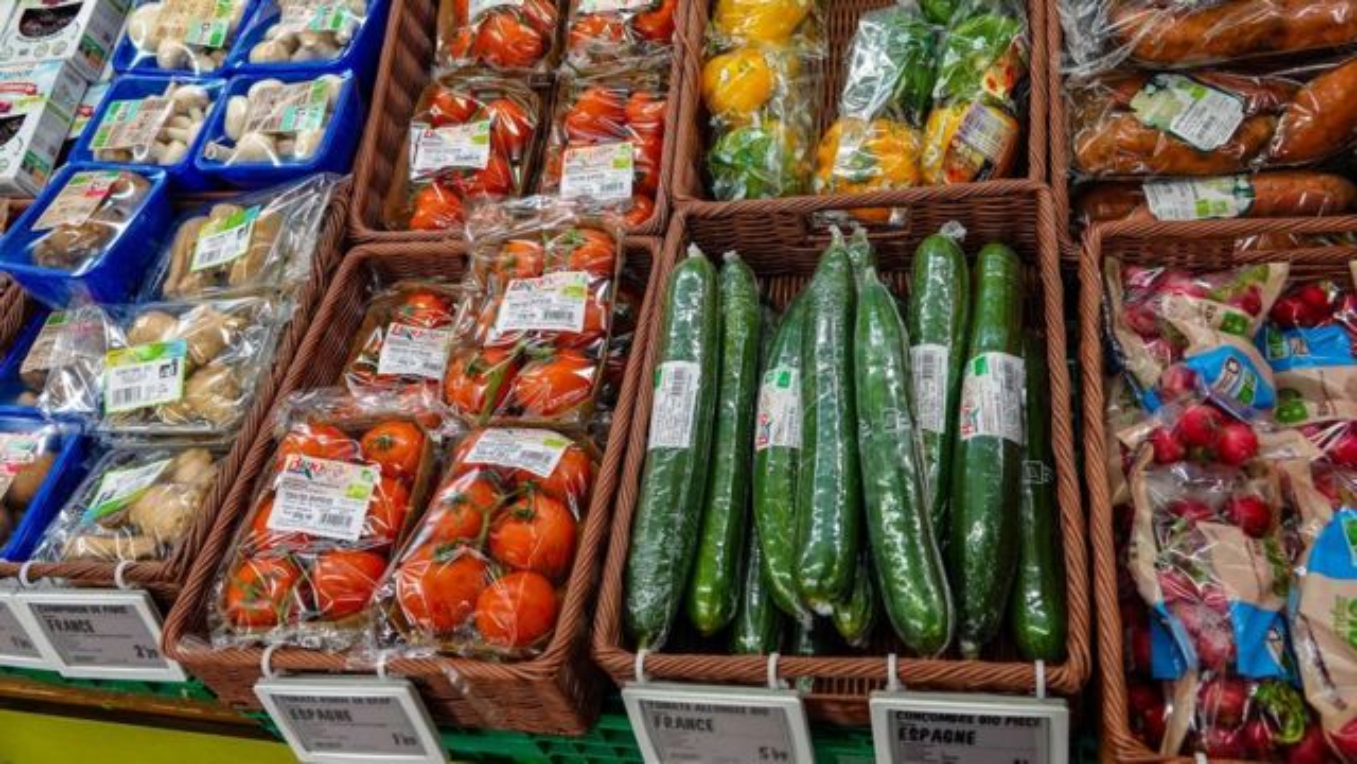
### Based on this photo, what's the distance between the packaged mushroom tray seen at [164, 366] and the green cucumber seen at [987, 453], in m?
0.645 m

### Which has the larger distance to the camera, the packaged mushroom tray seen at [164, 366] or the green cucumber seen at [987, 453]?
the packaged mushroom tray

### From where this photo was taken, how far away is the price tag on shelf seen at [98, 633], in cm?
99.5 cm

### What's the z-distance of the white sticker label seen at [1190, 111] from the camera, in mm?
1012 mm

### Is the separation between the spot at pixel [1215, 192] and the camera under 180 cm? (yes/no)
yes

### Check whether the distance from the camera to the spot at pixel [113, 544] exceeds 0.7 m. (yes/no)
yes

